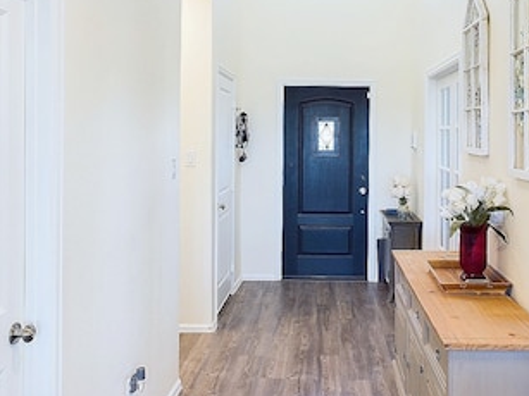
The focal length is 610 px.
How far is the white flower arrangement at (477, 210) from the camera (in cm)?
274.2
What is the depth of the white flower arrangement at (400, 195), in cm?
587.1
